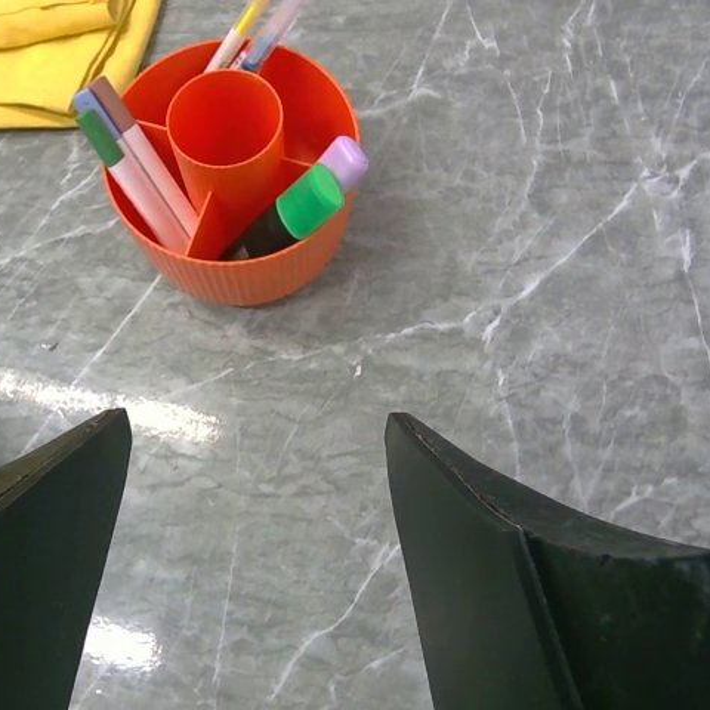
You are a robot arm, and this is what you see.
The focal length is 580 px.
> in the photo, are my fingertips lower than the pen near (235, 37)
Yes.
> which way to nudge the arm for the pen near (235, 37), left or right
Pretty sure it's left.
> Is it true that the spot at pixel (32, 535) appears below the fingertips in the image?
Yes.
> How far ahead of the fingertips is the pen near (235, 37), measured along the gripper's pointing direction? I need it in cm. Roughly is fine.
Roughly 28 centimeters.
